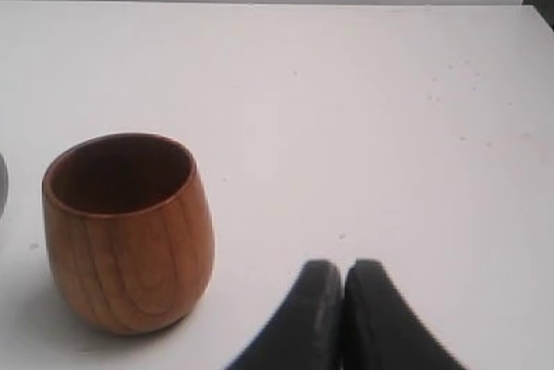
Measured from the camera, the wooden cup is 358 millimeters away.
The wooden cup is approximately 73 millimeters in width.
